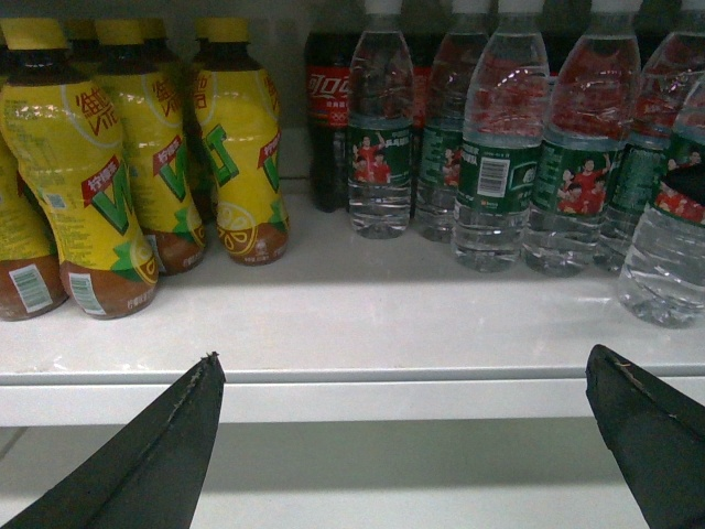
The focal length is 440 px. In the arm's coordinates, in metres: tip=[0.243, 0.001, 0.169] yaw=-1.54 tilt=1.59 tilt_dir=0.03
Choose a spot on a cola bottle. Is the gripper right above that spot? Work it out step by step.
Cola bottle: at (328, 110)
Where the gripper would land: below the picture
Error right in the picture ≈ -0.041 m
Error up in the picture ≈ 0.405 m
Picture right, in the arm's axes = (cos(yaw), sin(yaw)) = (cos(-1.54), sin(-1.54)) = (0.031, -1.000)
Picture up, in the arm's axes = (-sin(yaw), cos(yaw)) = (1.000, 0.031)
Move = error right × picture right + error up × picture up = -0.041 × (0.031, -1.000) + 0.405 × (1.000, 0.031) = (0.404, 0.054) m
New position = tip + move = (0.243, 0.001) + (0.404, 0.054) = (0.647, 0.055) m
Length of the move = √(0.404² + 0.054²) = 0.408 m
Lined up (within 0.02 m)? 0.408 ≥ 0.02, so no
